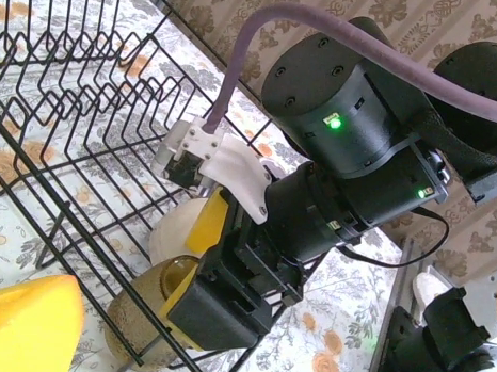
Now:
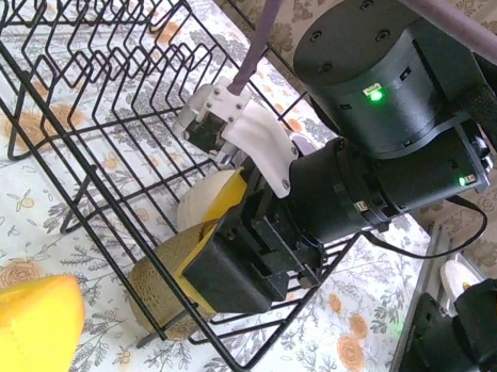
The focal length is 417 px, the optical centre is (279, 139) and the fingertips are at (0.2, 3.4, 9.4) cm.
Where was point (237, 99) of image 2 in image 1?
[212, 138]
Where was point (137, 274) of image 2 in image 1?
[113, 304]
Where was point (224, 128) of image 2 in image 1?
[201, 164]
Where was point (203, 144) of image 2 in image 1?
[182, 181]
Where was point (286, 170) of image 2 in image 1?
[262, 196]
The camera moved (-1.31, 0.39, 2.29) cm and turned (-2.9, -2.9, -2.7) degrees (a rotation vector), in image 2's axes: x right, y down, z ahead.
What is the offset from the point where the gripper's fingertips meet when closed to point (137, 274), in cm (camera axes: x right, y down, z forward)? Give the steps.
In image 1: (113, 304)
Lens distortion: small
With the camera's turn undone = (113, 304) rotated by (2.9, 2.9, 2.7) degrees = (133, 270)
Parallax in x = 133 - 137 = -4 px, too small to triangulate
Depth ≈ 32.1 cm
Right of the camera ≈ -11.1 cm
Down from the camera ≈ 10.5 cm
From the fingertips = (right, down, depth) - fingertips = (-11.1, 10.5, 32.1) - (0.2, 3.4, 9.4) = (-11.3, 7.1, 22.7) cm
Between the fingers? no
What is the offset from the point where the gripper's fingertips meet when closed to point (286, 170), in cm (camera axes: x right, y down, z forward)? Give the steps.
In image 1: (262, 196)
Lens distortion: small
With the camera's turn undone = (262, 196) rotated by (2.9, 2.9, 2.7) degrees = (281, 174)
Parallax in x = 281 - 286 = -5 px, too small to triangulate
Depth ≈ 25.3 cm
Right of the camera = (x - centre x) · depth / focal length = (286 - 279) · 25.3 / 417 = 0.4 cm
Down from the camera = (y - centre y) · depth / focal length = (170 - 139) · 25.3 / 417 = 1.9 cm
From the fingertips = (right, down, depth) - fingertips = (0.4, 1.9, 25.3) - (0.2, 3.4, 9.4) = (0.2, -1.5, 15.9) cm
Between the fingers? no
